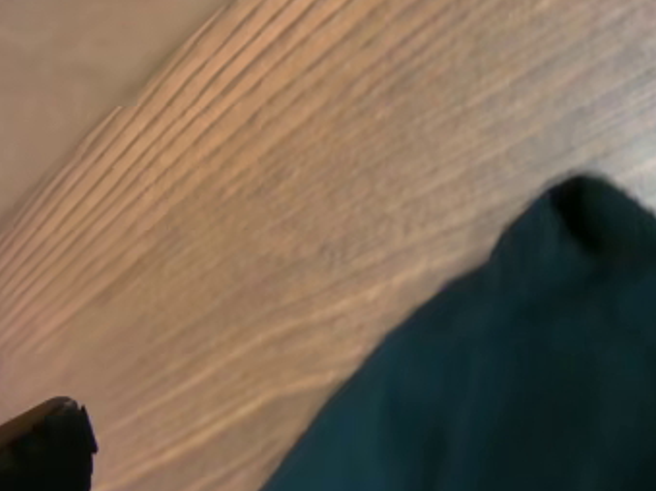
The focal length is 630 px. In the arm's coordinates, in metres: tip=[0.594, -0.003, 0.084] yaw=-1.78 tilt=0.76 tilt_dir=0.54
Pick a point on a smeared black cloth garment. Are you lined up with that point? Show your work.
Smeared black cloth garment: pixel (482, 447)
Where the gripper would land if lowered straight down: (557, 361)
Offset right in the image ≈ -0.022 m
Offset up in the image ≈ -0.026 m
Image right, in the arm's axes = (cos(yaw), sin(yaw)) = (cos(-1.78), sin(-1.78)) = (-0.208, -0.978)
Image up, in the arm's axes = (-sin(yaw), cos(yaw)) = (0.978, -0.208)
Move = offset right · image right + offset up · image up = -0.022 · (-0.208, -0.978) + (-0.026) · (0.978, -0.208) = (-0.021, 0.027) m
Target = tip + move = (0.594, -0.003) + (-0.021, 0.027) = (0.573, 0.024) m
Distance to move = √((-0.021)² + 0.027²) = 0.034 m
Lined up (within 0.02 m)? 0.034 ≥ 0.02, so no
